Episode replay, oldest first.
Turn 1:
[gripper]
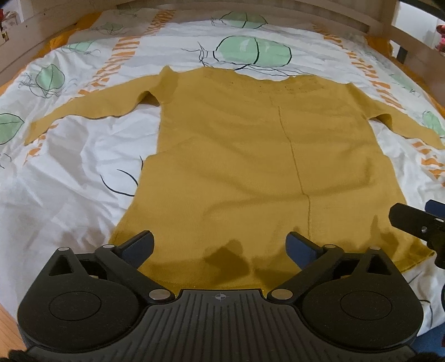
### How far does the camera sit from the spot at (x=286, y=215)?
roughly 221 millimeters

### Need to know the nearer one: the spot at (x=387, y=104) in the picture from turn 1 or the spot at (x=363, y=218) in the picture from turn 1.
the spot at (x=363, y=218) in the picture from turn 1

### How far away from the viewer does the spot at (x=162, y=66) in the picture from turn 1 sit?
roughly 470 millimeters

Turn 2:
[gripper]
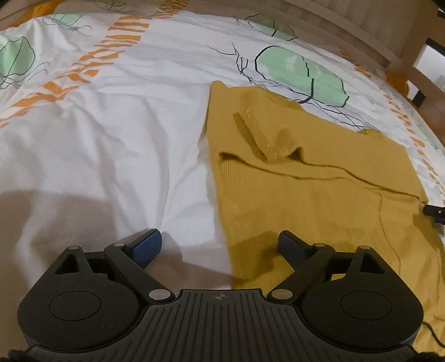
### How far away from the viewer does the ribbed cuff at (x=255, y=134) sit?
roughly 227 millimeters

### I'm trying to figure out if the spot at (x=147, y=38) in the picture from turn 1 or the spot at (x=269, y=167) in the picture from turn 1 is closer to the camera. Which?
the spot at (x=269, y=167) in the picture from turn 1

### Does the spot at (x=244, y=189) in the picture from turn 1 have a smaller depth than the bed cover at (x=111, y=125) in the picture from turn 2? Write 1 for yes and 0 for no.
0

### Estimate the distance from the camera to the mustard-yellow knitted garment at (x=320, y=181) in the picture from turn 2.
roughly 210 millimeters

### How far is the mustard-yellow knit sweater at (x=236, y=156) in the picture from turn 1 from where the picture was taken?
roughly 277 millimeters

